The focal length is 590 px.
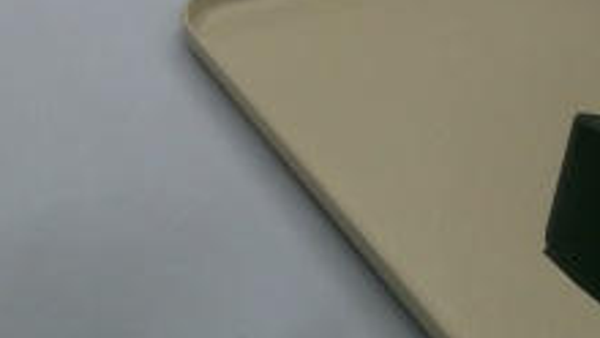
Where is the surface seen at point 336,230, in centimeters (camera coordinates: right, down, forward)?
(1.2, 2.1, 21.0)

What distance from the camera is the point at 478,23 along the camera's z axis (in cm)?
31.3

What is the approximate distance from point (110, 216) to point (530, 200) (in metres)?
0.152

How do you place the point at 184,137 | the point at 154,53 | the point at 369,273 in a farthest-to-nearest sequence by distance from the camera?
the point at 154,53 > the point at 184,137 > the point at 369,273

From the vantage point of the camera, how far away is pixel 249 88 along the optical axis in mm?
251

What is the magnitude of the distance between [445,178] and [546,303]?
55mm

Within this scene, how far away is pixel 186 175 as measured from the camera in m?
0.218

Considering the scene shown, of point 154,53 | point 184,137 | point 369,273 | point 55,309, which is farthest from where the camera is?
point 154,53

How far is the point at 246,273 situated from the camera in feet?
0.630

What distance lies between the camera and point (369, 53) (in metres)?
0.282

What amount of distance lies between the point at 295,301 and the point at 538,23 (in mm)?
216

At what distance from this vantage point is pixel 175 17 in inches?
11.38

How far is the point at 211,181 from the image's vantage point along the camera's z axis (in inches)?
8.56

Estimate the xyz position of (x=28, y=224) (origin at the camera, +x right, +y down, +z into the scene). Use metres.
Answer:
(-0.092, 0.019, 0.191)

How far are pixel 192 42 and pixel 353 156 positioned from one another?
3.51 inches

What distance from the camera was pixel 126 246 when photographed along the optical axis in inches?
7.56

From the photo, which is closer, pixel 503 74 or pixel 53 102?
pixel 53 102

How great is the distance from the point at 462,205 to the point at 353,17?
12.3 cm

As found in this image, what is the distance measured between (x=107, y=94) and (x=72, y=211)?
0.064 m

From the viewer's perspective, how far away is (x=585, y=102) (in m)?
0.277

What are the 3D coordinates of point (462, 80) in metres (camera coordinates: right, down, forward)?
(0.072, -0.040, 0.277)

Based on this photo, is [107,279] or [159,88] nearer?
[107,279]
